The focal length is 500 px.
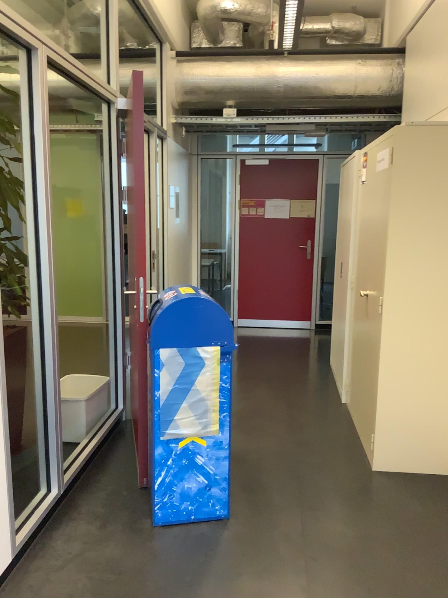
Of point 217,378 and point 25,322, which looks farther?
point 25,322

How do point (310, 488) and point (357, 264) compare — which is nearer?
point (310, 488)

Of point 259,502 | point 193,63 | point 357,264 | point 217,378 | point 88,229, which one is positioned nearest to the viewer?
point 217,378

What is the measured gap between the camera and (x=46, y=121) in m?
2.23

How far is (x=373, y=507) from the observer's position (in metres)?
2.47

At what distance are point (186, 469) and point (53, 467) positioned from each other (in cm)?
66

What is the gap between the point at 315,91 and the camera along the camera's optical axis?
464 cm

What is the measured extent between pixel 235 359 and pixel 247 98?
8.22ft

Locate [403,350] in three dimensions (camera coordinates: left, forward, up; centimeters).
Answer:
(-98, 271, -32)

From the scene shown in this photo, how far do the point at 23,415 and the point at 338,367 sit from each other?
105 inches

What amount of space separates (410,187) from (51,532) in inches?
94.1

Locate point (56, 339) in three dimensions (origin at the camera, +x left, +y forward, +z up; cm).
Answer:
(84, 250, -23)

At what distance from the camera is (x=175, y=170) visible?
4836 mm

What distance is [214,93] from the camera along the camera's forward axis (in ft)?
15.5

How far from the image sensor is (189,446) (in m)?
2.28

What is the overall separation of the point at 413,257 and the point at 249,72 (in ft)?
9.45

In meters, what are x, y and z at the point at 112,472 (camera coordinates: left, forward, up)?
(0.62, 2.75, -0.99)

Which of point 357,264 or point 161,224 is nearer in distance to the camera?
point 357,264

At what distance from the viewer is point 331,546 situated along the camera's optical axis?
2174mm

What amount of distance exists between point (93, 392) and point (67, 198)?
1.24 meters

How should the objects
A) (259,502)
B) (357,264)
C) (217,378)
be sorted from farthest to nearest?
(357,264), (259,502), (217,378)

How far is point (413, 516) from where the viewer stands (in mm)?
2396

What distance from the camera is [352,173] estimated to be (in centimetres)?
332
